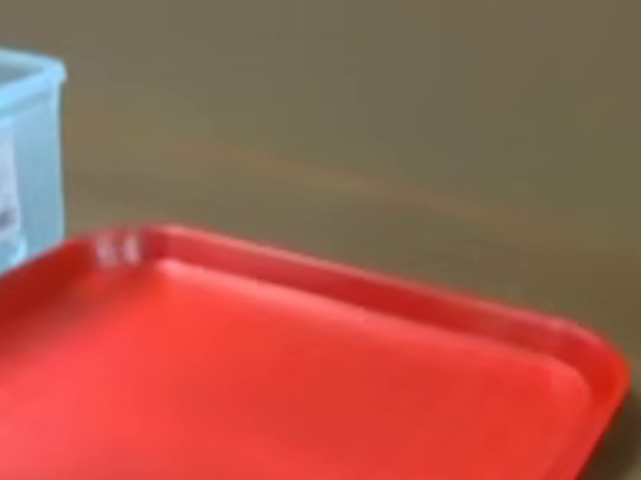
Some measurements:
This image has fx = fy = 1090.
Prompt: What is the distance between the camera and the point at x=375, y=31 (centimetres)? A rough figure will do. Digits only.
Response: 68

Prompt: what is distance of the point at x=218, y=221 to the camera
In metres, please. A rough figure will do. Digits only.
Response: 0.65

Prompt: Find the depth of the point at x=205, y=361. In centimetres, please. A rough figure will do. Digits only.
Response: 50

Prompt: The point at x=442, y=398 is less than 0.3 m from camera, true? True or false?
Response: false

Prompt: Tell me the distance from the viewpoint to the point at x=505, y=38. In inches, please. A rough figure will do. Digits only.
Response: 25

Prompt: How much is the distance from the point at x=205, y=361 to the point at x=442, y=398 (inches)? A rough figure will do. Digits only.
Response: 4

